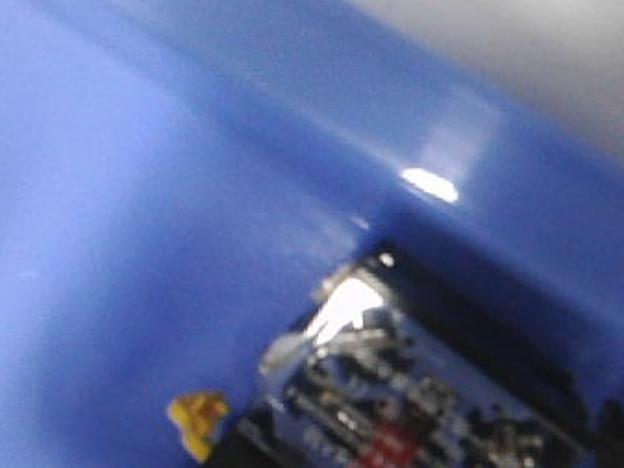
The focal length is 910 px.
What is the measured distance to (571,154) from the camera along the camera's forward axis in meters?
0.099

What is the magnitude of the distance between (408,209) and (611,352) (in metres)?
0.033

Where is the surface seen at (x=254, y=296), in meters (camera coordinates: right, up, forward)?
(-0.009, -0.009, 0.136)

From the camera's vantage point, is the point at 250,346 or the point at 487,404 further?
the point at 250,346

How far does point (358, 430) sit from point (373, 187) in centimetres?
3.0

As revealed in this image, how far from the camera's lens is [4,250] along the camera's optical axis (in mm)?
144

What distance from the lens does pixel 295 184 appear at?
132 millimetres

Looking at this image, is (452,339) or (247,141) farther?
(247,141)

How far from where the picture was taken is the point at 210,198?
0.136 m

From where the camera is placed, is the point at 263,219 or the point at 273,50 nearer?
the point at 273,50

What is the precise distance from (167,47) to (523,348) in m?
0.059

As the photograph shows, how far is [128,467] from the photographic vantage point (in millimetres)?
145

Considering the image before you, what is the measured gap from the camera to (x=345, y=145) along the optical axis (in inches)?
4.13

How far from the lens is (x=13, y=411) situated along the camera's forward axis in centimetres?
14.9

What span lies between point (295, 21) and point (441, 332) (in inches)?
1.54

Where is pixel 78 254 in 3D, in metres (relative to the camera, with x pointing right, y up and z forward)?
(-0.037, -0.003, 0.142)

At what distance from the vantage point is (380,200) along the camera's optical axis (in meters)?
0.117

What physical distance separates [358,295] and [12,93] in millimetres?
70

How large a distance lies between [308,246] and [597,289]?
46mm

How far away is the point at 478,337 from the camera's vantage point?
0.360 feet

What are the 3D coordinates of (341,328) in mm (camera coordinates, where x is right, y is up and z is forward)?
(3, -11, 106)
